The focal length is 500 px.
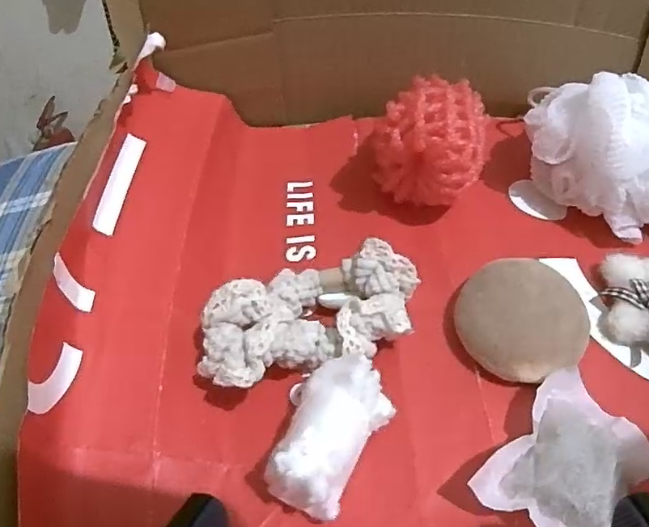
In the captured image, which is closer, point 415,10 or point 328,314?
point 328,314

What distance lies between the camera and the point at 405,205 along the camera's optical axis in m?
0.232

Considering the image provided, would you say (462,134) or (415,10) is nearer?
(462,134)

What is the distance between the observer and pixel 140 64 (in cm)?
22.0

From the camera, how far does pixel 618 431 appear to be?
0.460ft

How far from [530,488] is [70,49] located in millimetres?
1368

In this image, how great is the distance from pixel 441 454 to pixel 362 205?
0.125 meters

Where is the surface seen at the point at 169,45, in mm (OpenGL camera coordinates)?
(-87, 119, -242)

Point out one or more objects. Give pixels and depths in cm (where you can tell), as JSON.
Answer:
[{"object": "shallow cardboard box", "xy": [434, 26], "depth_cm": 24.2}, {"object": "mesh sachet", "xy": [568, 466]}, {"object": "coral mesh puff", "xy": [436, 149]}, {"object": "cream scrunchie", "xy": [297, 317]}, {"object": "white bath pouf", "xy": [617, 159], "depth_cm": 18.6}, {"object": "white wad", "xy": [329, 438], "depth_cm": 13.6}]

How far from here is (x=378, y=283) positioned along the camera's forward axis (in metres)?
0.173

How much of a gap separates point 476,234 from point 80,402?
0.574ft

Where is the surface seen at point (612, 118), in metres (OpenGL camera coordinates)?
(0.120, 0.069, -0.184)

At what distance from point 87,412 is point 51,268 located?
0.158 feet

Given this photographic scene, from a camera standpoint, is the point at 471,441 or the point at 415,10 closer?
the point at 471,441

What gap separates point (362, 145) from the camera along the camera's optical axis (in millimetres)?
268

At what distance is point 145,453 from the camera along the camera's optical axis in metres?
0.145

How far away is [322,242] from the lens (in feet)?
0.727

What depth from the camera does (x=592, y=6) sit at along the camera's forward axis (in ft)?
0.730
